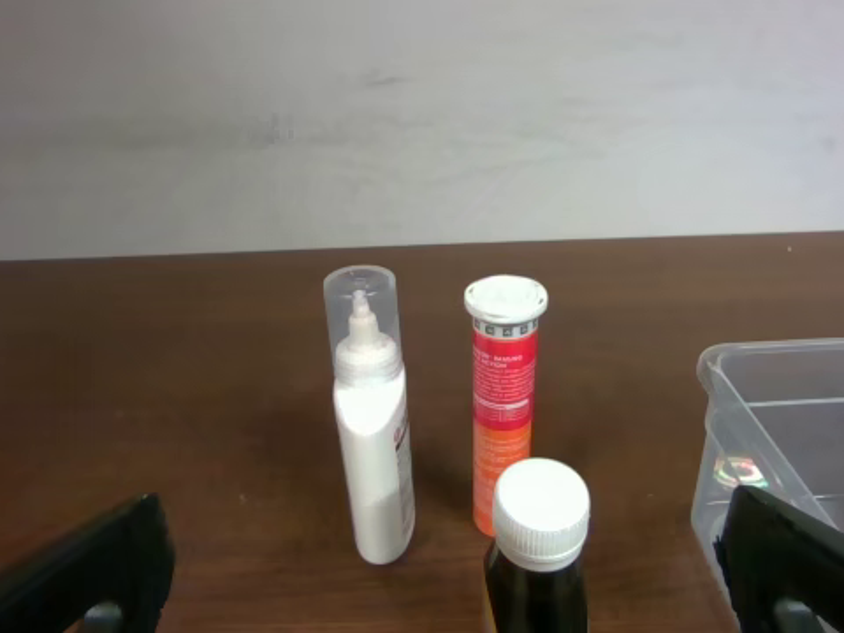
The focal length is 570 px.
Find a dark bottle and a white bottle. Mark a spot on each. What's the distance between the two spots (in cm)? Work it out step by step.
Dark bottle: pixel (542, 500), depth ≈ 17.5 cm
White bottle: pixel (370, 387), depth ≈ 24.3 cm
Offset in the image plane ≈ 6.8 cm
Depth offset = 24.3 - 17.5 = 6.8 cm
Total distance = √(offset in the image plane² + depth offset²) = √(6.8² + 6.8²) = 9.6 cm
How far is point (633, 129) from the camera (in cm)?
57.1
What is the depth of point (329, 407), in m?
0.394
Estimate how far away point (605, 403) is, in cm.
39.0
